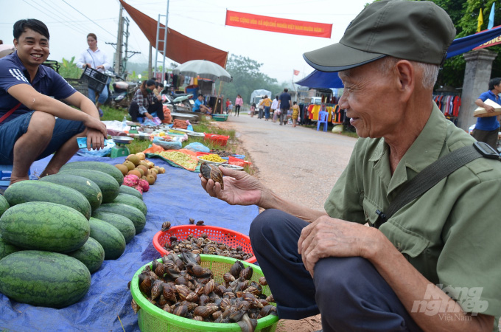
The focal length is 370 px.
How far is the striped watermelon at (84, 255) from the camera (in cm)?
239.1
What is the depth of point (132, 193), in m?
3.79
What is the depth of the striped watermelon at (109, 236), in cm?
268.2
